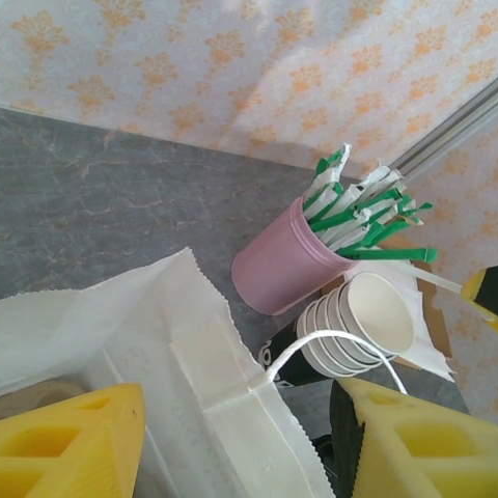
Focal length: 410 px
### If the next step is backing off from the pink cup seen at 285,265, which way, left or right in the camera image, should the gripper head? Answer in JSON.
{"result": "left"}

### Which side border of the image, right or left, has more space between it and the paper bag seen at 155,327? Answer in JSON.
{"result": "right"}

